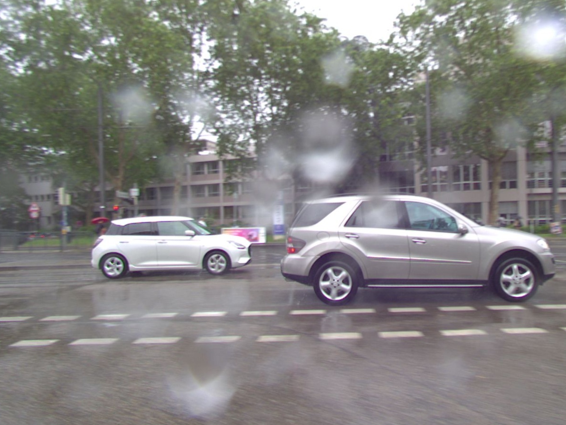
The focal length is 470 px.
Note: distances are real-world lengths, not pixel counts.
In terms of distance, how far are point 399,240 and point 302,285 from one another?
1.69 m

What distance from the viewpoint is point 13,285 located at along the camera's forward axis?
11.9 m

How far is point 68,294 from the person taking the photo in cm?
1205

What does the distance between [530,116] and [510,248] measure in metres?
26.5

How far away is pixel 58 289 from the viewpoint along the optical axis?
11255mm

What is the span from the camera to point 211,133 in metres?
35.6

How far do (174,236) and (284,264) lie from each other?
206 inches

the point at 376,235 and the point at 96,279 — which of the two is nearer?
the point at 376,235

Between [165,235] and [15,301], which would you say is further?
[165,235]

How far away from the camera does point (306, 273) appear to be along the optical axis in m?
7.44

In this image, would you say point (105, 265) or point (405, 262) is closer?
point (405, 262)

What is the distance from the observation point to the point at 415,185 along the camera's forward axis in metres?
50.6

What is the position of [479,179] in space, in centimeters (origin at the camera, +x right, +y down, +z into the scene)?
(2071, -336, 4766)

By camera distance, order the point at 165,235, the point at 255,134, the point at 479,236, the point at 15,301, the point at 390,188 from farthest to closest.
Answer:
the point at 390,188
the point at 255,134
the point at 165,235
the point at 15,301
the point at 479,236

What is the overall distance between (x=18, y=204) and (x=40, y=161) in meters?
21.5

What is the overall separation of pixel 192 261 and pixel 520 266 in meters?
7.72

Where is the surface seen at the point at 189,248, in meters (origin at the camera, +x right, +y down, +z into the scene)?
(-2.26, 0.87, 12.04)

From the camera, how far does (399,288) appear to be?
7266 millimetres

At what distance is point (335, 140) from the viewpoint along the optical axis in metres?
48.7

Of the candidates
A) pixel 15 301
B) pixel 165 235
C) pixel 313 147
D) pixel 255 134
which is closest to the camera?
pixel 15 301

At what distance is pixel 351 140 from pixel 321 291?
36113 millimetres

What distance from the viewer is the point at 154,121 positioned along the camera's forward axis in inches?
1435

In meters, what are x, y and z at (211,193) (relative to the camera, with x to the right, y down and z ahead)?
(-9.73, -2.62, 68.14)
